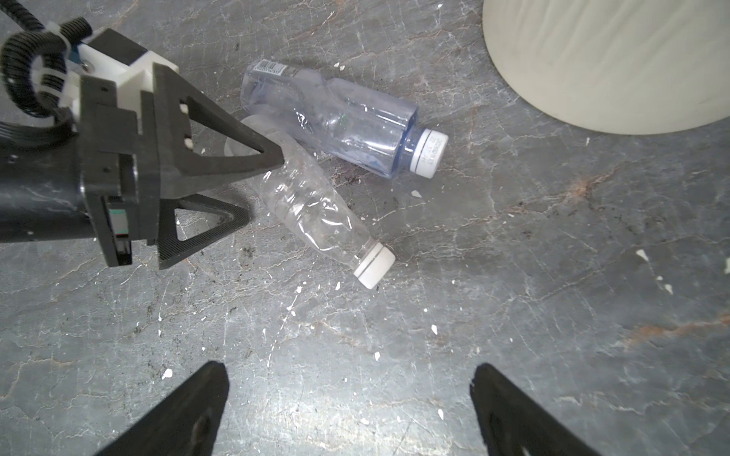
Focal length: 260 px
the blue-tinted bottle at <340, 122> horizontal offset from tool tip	0.005m left
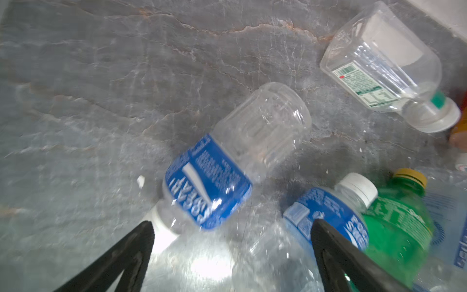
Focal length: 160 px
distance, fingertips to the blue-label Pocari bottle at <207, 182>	0.035m
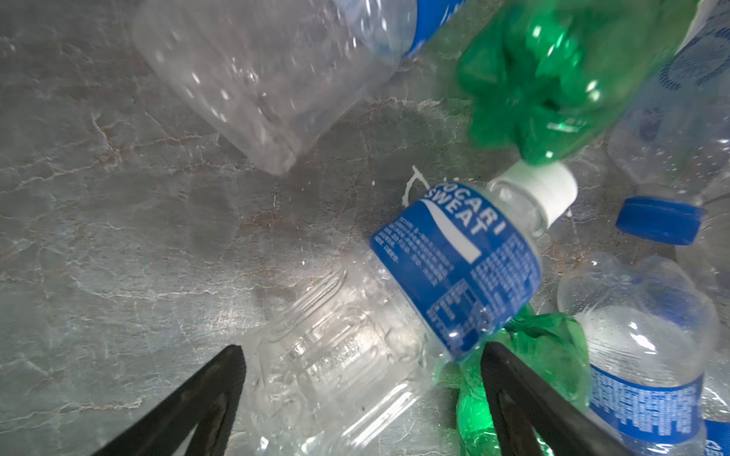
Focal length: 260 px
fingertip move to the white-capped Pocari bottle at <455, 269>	0.033m right / 0.031m up / 0.012m forward
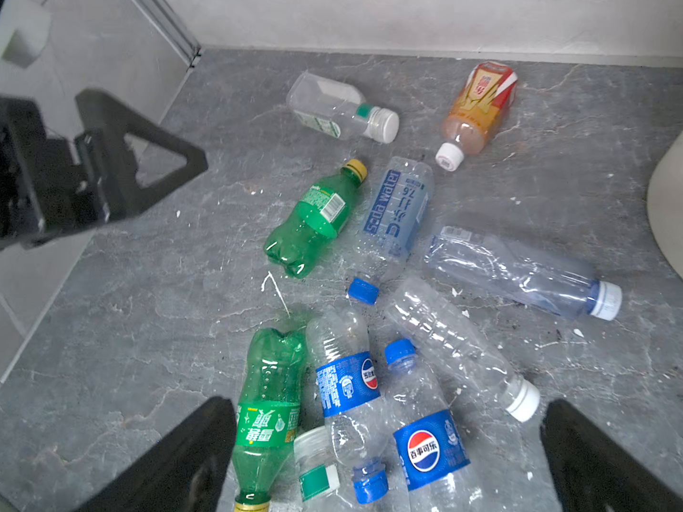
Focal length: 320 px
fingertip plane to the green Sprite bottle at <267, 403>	0.143m
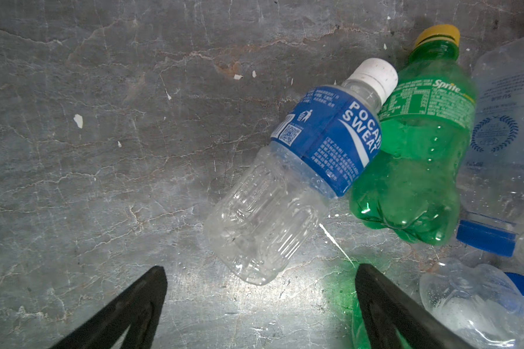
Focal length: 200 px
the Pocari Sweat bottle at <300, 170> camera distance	0.115m
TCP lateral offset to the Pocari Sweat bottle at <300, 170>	0.023m right
